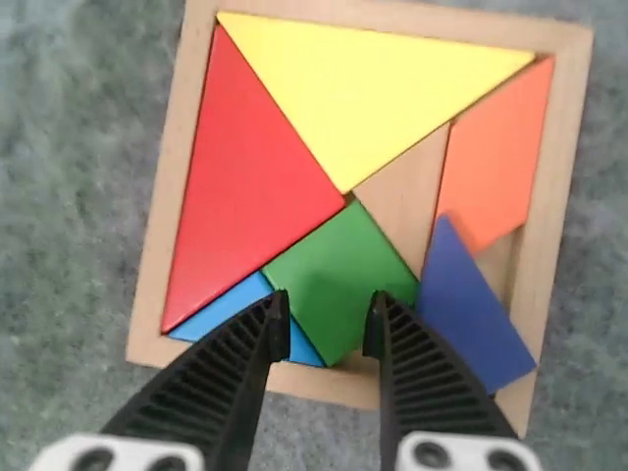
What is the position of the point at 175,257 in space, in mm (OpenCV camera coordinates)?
(-42, 9, 140)

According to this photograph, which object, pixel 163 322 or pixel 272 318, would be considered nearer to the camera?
pixel 272 318

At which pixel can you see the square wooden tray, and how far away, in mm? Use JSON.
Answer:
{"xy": [564, 147], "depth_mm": 129}

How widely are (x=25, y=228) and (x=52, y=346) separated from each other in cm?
4.1

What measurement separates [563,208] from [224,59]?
0.363ft

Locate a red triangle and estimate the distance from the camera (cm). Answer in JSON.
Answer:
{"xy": [250, 186], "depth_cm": 13.7}

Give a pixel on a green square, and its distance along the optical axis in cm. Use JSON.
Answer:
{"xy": [339, 270], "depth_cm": 13.3}

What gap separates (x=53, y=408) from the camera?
15.1 centimetres

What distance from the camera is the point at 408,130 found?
0.433 ft

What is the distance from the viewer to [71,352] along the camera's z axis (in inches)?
5.92

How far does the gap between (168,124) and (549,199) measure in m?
0.117

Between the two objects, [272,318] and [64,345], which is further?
[64,345]

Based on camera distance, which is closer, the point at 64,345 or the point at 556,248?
the point at 556,248

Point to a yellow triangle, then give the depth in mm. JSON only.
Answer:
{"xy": [363, 83], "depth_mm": 134}

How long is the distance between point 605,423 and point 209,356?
120 mm

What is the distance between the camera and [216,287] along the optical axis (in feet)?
0.451

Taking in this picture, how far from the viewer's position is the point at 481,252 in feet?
0.442

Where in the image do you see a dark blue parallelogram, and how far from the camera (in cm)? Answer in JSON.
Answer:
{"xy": [471, 314], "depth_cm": 12.7}

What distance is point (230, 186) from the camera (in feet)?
0.453

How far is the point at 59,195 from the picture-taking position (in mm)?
152

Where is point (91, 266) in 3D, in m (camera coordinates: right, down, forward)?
(-0.073, 0.012, 0.150)

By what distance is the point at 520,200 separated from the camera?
12.9cm
